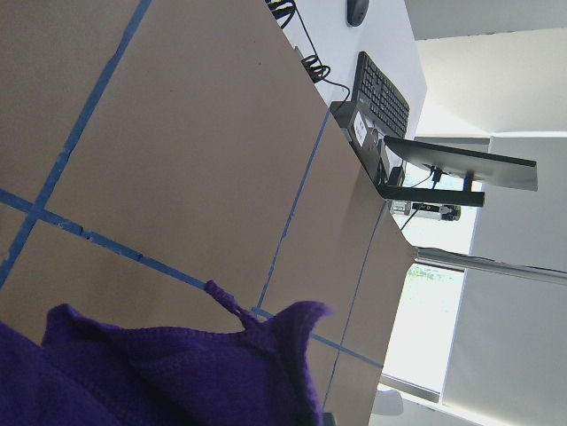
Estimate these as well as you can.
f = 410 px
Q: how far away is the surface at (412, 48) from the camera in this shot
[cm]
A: about 145.0 centimetres
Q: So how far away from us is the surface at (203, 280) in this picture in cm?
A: about 56.6 centimetres
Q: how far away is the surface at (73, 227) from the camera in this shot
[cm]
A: about 40.2 centimetres
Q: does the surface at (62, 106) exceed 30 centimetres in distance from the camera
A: yes
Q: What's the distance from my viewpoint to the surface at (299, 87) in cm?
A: about 69.9 centimetres
